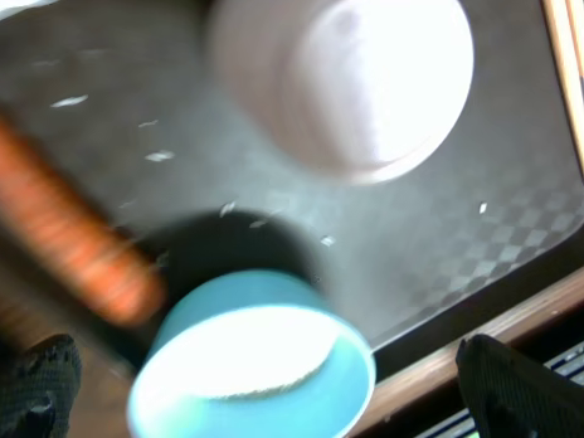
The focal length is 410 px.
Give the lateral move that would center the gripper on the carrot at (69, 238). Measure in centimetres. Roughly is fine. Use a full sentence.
Measured left/right from the fingertips, the carrot at (69, 238) sits 8 centimetres left.
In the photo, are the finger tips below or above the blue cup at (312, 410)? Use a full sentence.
The finger tips appear above the blue cup at (312, 410) in the photo.
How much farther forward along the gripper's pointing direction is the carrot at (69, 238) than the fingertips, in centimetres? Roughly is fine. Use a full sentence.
Along where the gripper points, the separation between its tips and the carrot at (69, 238) is 8 centimetres.
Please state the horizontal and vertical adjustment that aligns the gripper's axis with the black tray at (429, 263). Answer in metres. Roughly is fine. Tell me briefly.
You'd move 0.09 metres right and 0.06 metres down.
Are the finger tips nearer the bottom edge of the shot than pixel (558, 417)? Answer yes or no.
No.
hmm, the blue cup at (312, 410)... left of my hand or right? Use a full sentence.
Horizontally, the blue cup at (312, 410) is offset from the gripper to the right.
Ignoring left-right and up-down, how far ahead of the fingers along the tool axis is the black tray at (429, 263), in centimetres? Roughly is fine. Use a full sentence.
The remaining forward travel before the fingers are even with the black tray at (429, 263) is 13 centimetres.
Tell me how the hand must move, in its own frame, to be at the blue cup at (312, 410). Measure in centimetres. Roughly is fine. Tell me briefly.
Go 2 centimetres right, 14 centimetres down and 9 centimetres forward.
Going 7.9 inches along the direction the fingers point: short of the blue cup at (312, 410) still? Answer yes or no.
No.
